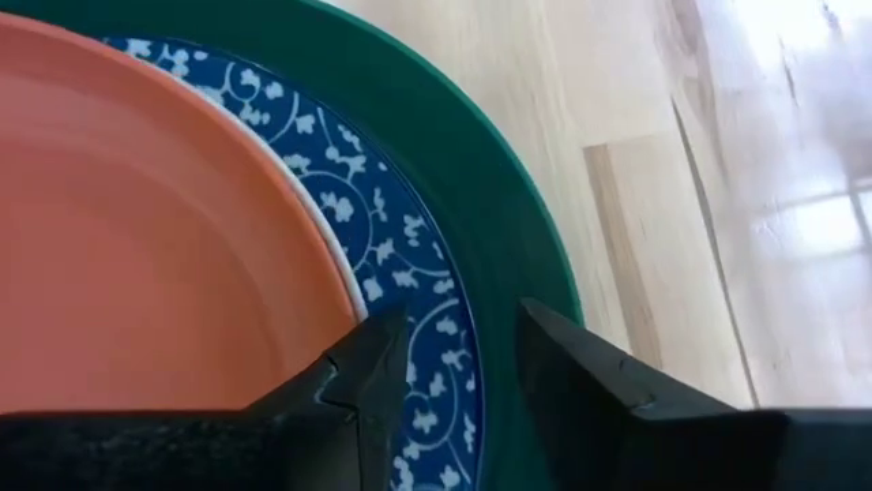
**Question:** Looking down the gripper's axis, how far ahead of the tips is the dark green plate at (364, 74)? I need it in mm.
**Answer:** 53 millimetres along the approach axis.

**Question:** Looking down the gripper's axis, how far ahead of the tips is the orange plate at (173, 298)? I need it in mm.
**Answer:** 12 millimetres along the approach axis.

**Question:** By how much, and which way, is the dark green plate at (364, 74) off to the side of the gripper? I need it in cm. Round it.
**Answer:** 3 centimetres left to line up with the dark green plate at (364, 74).

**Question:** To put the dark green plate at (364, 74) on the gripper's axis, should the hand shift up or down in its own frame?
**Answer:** To aim directly at the dark green plate at (364, 74), the end effector must shift, in its own frame, up.

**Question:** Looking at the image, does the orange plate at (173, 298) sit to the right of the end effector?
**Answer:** No

